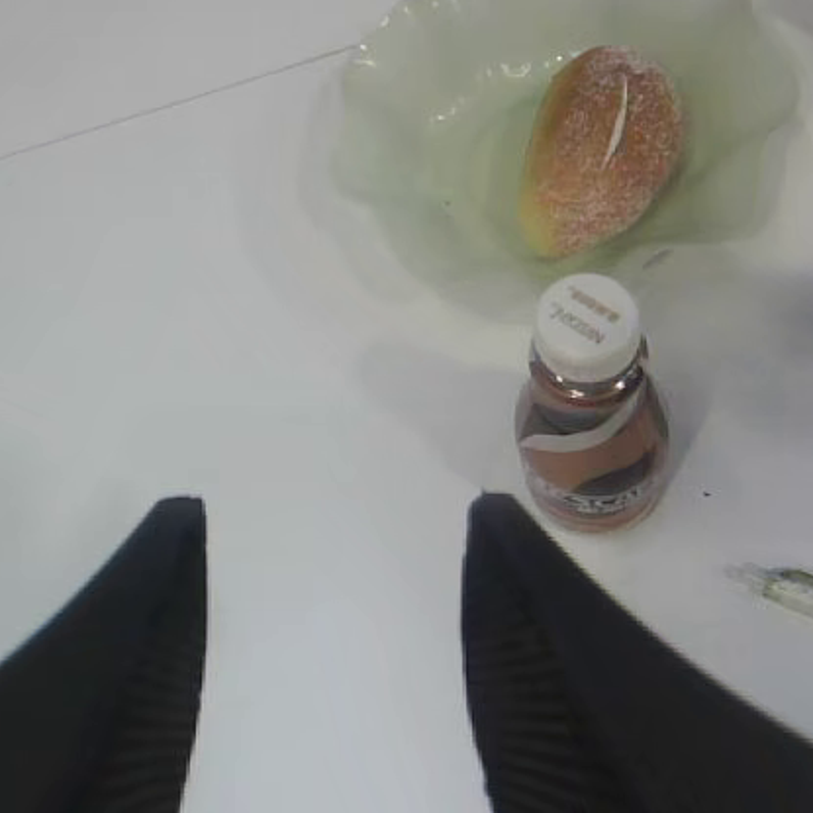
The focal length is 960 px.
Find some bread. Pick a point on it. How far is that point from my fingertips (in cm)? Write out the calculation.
Where the fingertips would meet: at (333, 565), depth ~ 12.0 cm
Bread: at (608, 136), depth ~ 44.0 cm
Ahead = object depth - fingertip depth = 44.0 - 12.0 = 32.0 cm
Right of the fingertips ~ 13.1 cm
Down from the fingertips ~ -11.2 cm
Distance = sqrt(ahead**2 + right**2 + down**2) = sqrt(32.0**2 + 13.1**2 + (-11.2)**2) = 36.3 cm
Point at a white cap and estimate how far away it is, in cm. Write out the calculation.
Pixel: (584, 337)
Edges: (586, 275), (586, 381)
Size in pixels = 381 - 275 = 106 px
Actual size ~ 3.3 cm
Depth = focal length * actual size / size in pixels = 960 * 3.3 / 106 = 29.9 cm
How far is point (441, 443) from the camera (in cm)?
46.1
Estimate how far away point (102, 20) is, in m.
0.664
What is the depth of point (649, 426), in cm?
34.2
